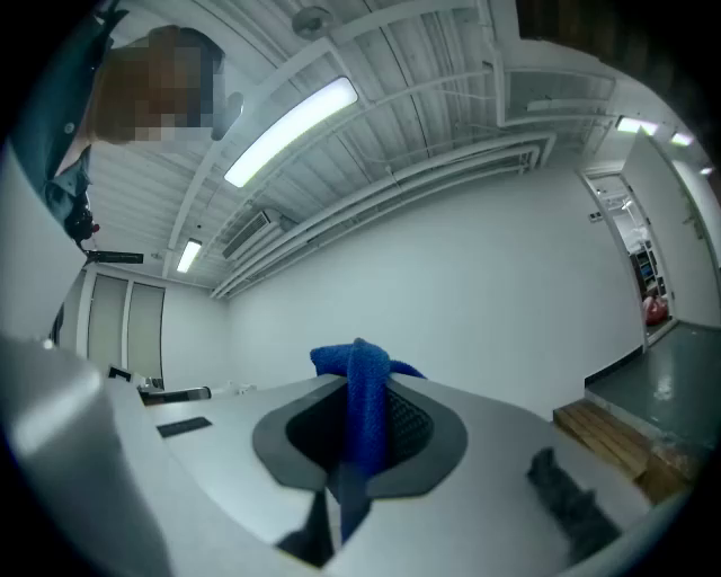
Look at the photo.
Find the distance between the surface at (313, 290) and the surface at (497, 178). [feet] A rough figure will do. Approximately 8 ft
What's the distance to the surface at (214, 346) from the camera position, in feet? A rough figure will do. Approximately 10 ft
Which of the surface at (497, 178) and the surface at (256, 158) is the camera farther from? The surface at (497, 178)
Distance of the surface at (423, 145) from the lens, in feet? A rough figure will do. Approximately 4 ft
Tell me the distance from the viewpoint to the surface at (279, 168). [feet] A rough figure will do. Approximately 4 ft
